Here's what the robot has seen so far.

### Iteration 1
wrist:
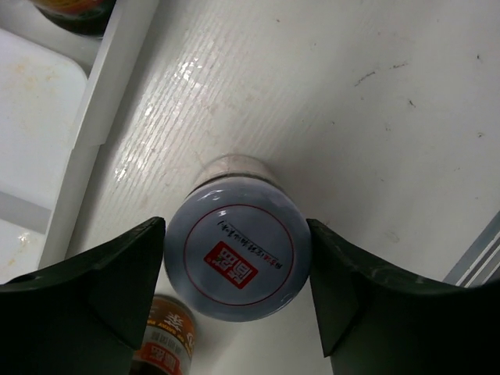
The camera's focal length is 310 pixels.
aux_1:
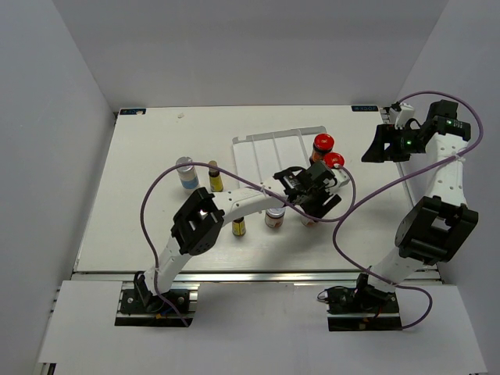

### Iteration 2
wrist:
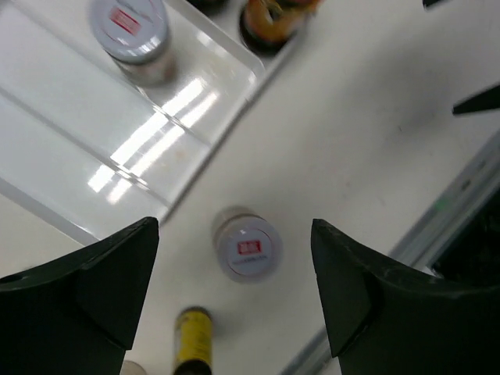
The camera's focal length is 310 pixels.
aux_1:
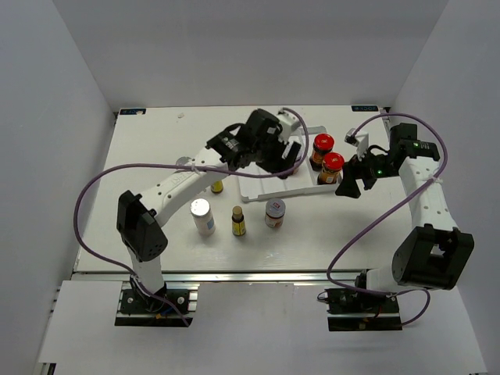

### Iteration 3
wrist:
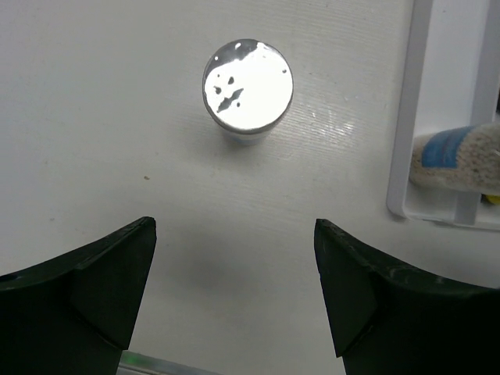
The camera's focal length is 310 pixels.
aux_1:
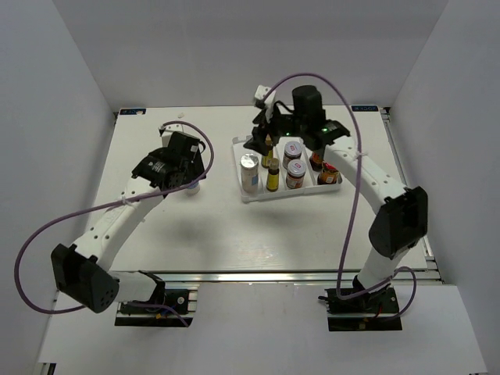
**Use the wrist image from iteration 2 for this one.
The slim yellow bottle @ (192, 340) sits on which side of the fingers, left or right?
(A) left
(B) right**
(A) left

